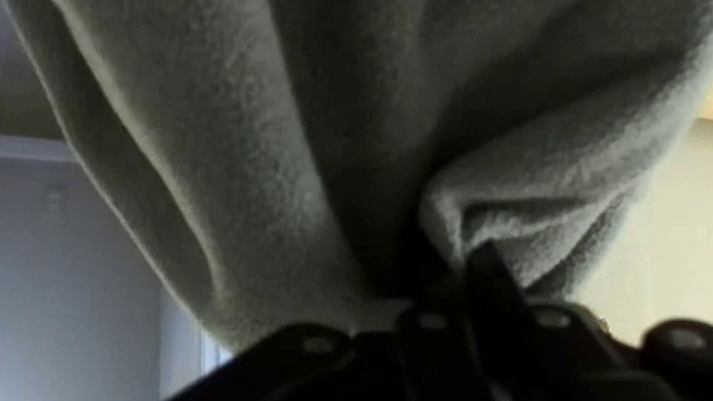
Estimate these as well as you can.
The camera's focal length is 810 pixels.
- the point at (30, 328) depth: 271 centimetres
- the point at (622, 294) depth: 135 centimetres
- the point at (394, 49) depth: 14 centimetres
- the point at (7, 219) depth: 277 centimetres
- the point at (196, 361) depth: 289 centimetres
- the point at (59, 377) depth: 272 centimetres
